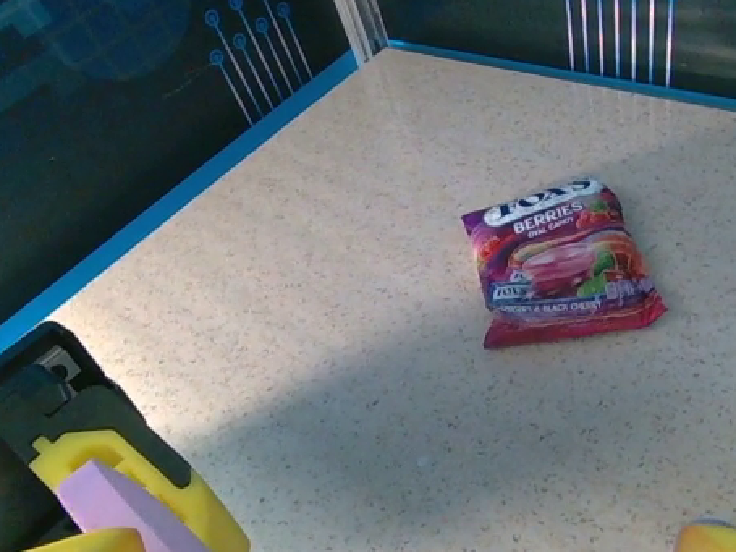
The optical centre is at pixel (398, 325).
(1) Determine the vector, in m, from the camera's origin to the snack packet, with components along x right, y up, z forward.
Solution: [0.117, 0.038, 0.447]
